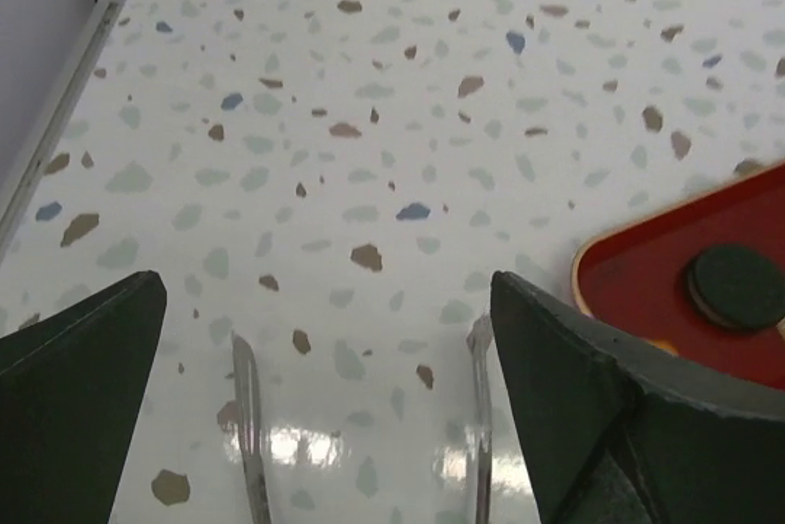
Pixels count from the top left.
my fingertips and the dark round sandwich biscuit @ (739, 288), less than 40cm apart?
yes
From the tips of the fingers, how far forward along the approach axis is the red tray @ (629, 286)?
about 7.9cm
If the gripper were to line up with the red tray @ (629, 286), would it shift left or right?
right
